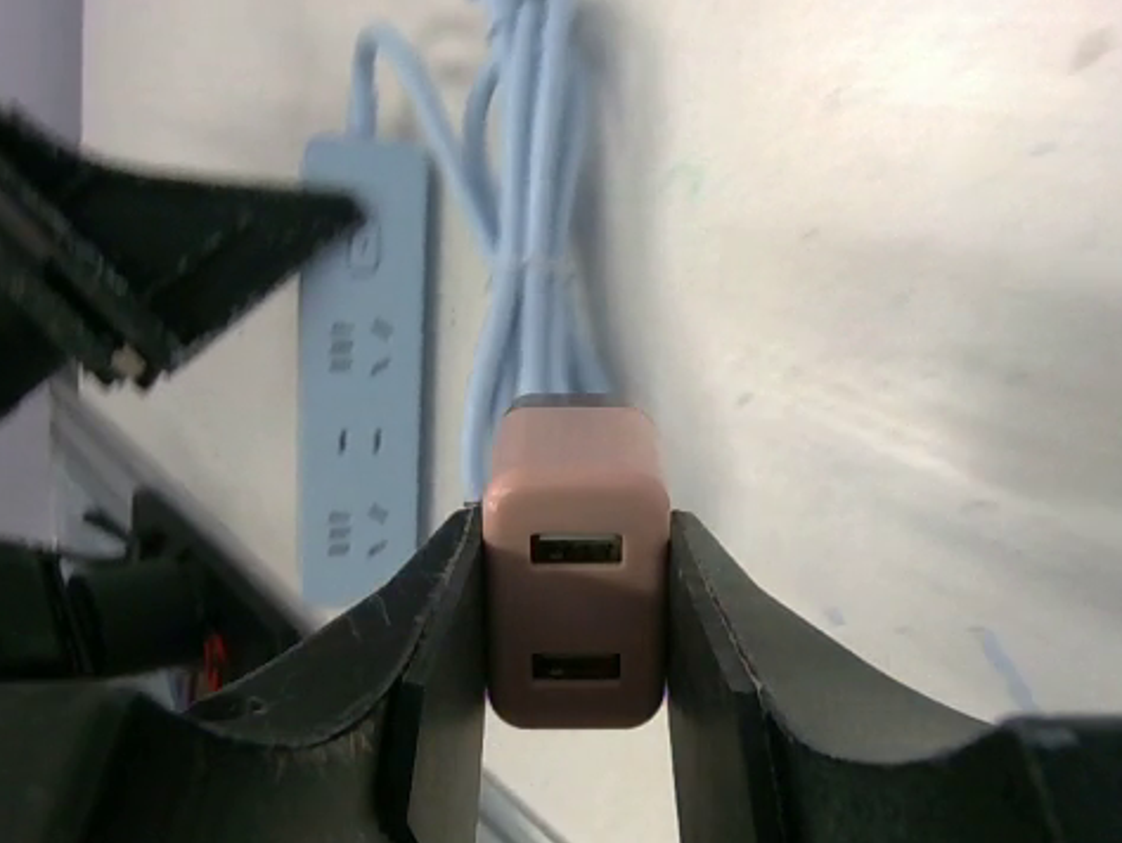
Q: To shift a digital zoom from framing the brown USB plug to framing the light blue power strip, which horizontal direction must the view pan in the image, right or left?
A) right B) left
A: B)
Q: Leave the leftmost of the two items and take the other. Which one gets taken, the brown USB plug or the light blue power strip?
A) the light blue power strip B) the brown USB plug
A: B)
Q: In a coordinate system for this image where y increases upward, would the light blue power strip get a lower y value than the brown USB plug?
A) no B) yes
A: A)
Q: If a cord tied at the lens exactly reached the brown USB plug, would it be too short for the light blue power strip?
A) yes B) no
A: A)
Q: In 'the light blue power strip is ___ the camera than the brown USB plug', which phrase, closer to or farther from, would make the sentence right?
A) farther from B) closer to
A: A)
